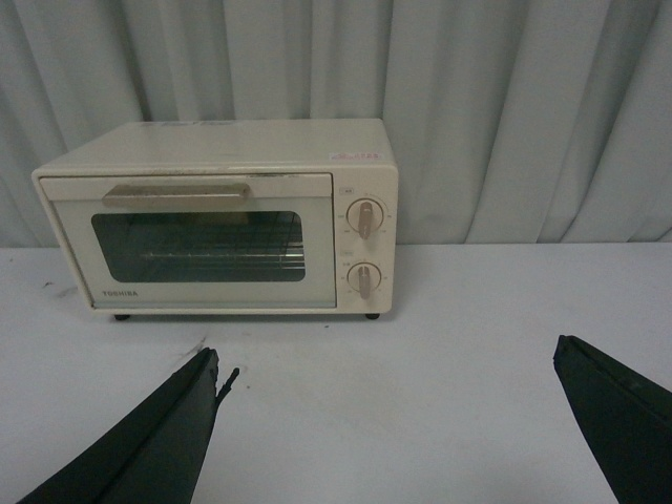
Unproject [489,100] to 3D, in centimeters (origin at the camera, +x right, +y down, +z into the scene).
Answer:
(20.2, -20.7, 55.0)

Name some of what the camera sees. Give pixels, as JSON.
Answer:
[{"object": "oven", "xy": [222, 221]}]

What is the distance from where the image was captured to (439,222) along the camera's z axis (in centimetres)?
64.5

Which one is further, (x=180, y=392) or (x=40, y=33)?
(x=40, y=33)

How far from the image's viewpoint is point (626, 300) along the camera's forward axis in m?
0.554

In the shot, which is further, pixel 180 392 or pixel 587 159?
pixel 587 159

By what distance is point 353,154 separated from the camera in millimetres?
428

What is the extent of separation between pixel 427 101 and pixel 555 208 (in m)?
0.268

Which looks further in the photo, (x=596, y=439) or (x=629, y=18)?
(x=629, y=18)

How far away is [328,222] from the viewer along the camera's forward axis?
1.396 feet

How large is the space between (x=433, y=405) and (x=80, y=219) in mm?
402

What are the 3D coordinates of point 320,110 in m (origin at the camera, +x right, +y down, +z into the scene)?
(-0.021, -0.193, 0.552)

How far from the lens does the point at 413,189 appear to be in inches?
24.23

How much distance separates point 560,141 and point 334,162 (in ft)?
1.128

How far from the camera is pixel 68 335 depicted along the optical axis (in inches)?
19.64

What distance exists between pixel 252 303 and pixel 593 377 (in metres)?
0.435

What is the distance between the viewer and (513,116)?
54.1 cm

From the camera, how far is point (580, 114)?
1.843ft
